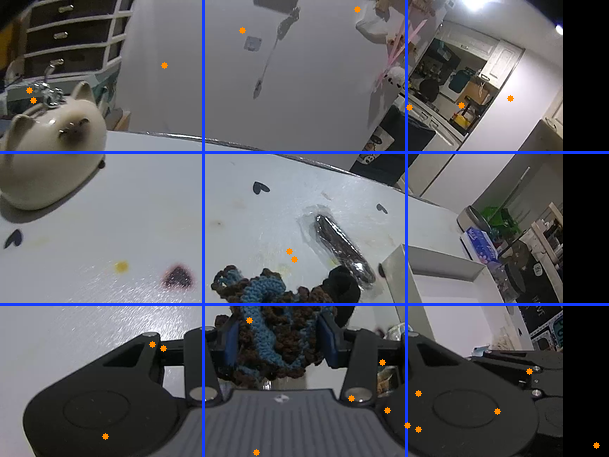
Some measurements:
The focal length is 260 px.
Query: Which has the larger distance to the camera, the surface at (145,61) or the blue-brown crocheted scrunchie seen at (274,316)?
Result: the surface at (145,61)
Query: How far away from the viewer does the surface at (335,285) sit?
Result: about 28.2 centimeters
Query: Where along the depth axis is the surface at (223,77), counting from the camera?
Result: about 80.4 centimeters
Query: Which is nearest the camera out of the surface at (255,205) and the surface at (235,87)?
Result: the surface at (255,205)
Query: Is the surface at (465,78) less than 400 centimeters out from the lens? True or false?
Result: true
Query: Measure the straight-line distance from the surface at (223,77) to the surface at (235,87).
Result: about 6.7 centimeters
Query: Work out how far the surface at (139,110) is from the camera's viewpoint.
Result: about 82.3 centimeters
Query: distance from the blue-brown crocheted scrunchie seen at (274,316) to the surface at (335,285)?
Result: about 15.8 centimeters
